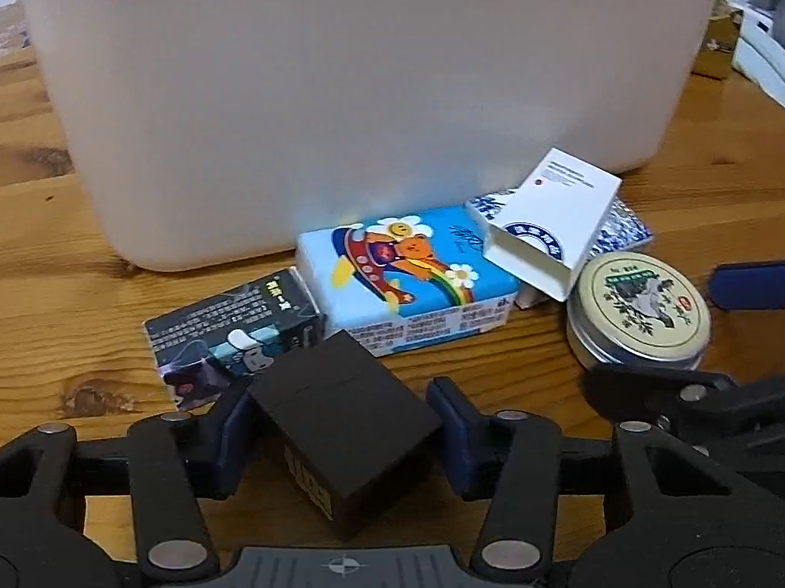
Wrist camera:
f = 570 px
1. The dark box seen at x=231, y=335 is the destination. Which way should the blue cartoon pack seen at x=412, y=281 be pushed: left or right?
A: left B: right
A
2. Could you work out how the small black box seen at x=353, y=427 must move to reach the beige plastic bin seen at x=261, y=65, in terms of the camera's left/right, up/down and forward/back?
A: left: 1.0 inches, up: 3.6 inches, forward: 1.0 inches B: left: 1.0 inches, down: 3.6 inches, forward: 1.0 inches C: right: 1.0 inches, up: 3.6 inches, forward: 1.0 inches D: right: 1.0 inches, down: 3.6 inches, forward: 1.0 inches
A
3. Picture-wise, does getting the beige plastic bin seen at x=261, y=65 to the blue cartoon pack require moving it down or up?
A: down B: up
A
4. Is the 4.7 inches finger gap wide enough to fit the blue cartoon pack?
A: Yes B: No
A
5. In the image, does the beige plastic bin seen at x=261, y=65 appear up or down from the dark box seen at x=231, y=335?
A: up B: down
A
